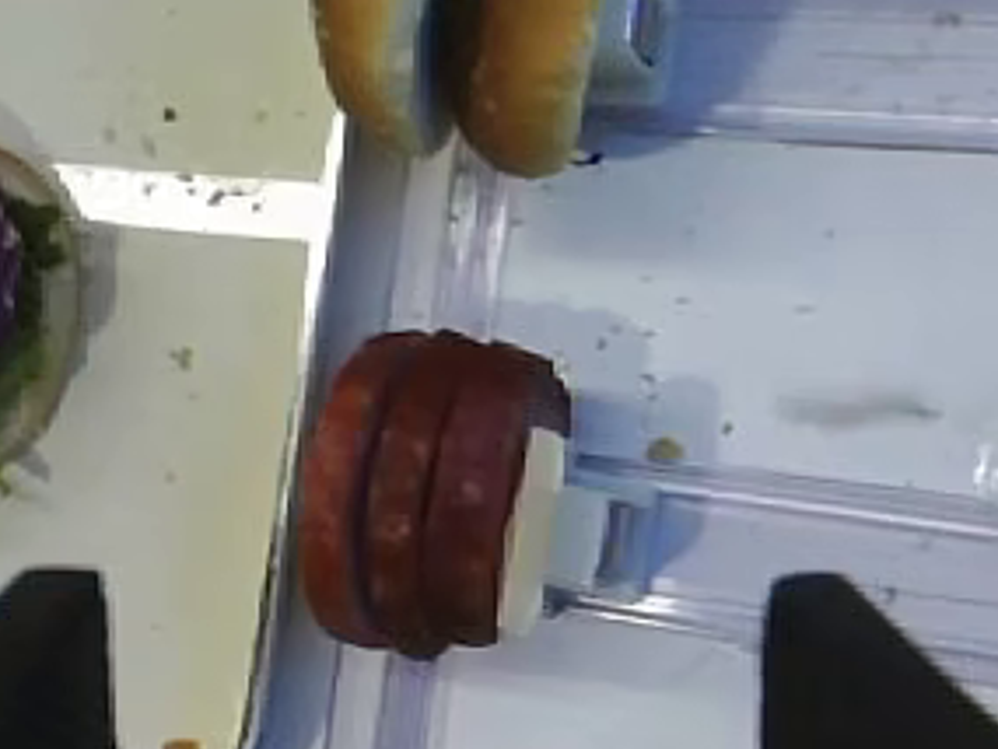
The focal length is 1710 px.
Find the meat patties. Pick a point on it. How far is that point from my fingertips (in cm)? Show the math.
Where the fingertips would meet: pixel (437, 703), depth ≈ 11.9 cm
Meat patties: pixel (421, 495), depth ≈ 32.9 cm
Forward = object depth - fingertip depth = 32.9 - 11.9 = 21.0 cm
Right of the fingertips ≈ -0.3 cm
Down from the fingertips ≈ 1.8 cm
Total distance = √(forward² + right² + down²) = √(21.0² + (-0.3)² + 1.8²) = 21.1 cm
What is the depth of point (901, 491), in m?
0.357
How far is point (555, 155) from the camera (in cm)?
33.5
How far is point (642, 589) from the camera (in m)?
0.370
